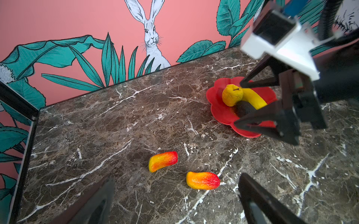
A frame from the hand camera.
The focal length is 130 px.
- the bowl at <217, 114> distance along gripper axis: 31.0 centimeters
- the bowl at <217, 114> lateral side: right
